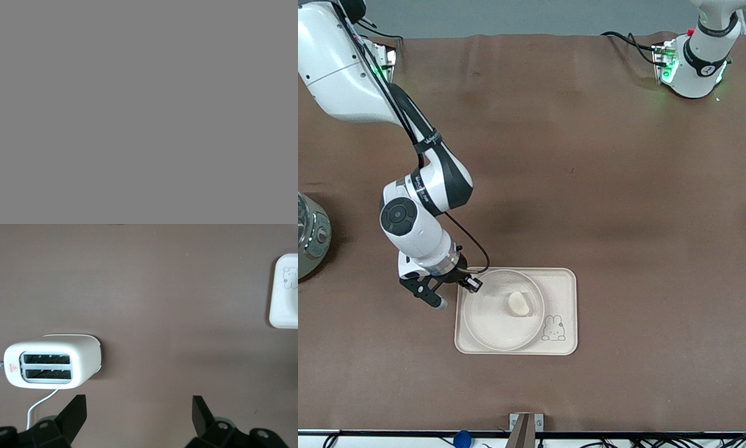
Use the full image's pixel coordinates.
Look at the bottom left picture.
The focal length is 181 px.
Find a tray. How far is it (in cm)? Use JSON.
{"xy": [284, 294], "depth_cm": 55.3}
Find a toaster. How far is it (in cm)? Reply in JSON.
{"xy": [51, 366], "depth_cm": 47.6}
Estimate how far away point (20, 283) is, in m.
0.60
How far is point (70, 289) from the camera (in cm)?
59.3
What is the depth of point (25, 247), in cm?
58.3
